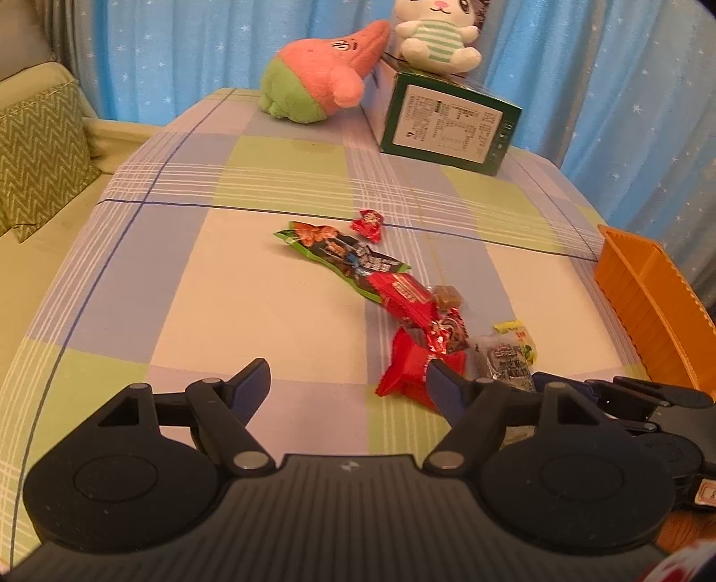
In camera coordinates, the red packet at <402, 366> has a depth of 7.8 inches.
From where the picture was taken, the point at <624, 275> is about 12.0 inches away.
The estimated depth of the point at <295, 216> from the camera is 12.7 inches.
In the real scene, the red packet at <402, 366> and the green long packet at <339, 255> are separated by 4.4 inches, point to point.
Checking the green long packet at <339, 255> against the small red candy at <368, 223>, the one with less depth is the green long packet.
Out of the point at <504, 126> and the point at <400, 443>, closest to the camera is the point at <400, 443>.
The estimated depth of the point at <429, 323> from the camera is 8.7 inches.
